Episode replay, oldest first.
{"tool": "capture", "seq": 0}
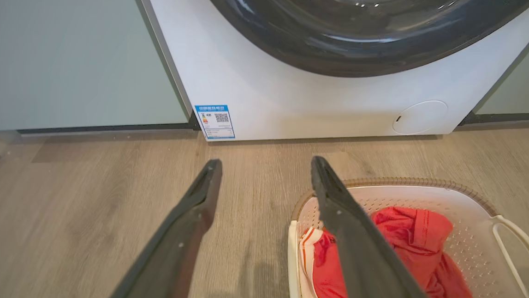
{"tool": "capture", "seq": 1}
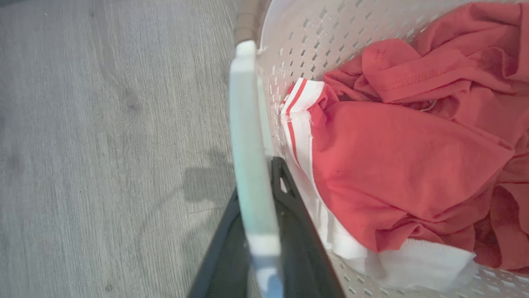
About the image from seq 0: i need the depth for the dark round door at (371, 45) 31 centimetres
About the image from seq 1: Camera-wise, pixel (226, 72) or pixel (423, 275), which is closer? Pixel (423, 275)
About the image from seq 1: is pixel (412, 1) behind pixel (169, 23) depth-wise No
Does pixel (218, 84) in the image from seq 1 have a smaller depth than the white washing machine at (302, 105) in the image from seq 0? Yes
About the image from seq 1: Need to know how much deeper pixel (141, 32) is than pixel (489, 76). 18 centimetres
